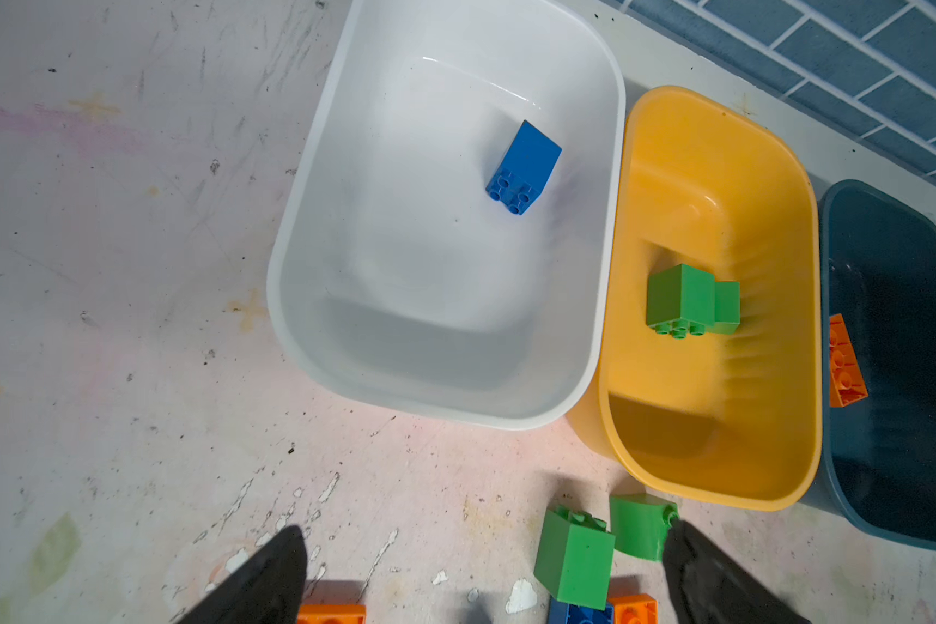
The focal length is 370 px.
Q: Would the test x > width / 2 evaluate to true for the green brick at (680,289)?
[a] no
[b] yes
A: b
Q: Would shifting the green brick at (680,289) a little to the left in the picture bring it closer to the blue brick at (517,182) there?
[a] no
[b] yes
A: b
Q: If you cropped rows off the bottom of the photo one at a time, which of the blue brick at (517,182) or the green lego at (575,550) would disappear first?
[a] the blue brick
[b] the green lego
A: b
